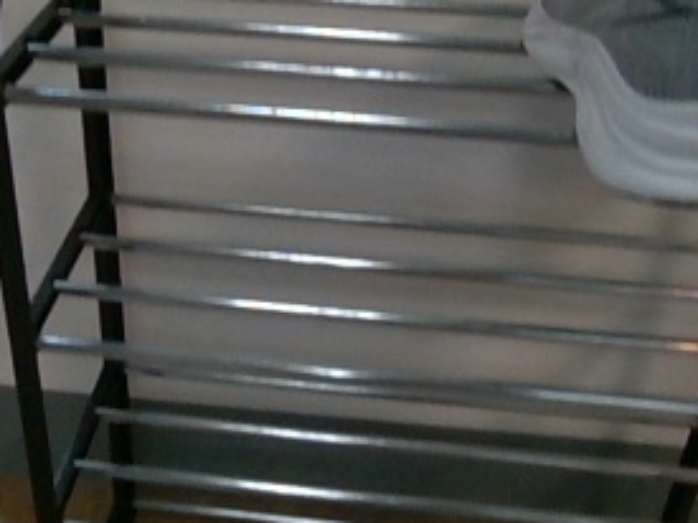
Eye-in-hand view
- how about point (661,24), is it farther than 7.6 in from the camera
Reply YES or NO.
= YES
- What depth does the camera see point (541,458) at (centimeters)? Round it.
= 79
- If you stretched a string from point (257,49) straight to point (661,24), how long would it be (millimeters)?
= 271
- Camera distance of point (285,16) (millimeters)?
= 594
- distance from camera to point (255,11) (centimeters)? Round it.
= 59
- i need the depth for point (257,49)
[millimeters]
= 602
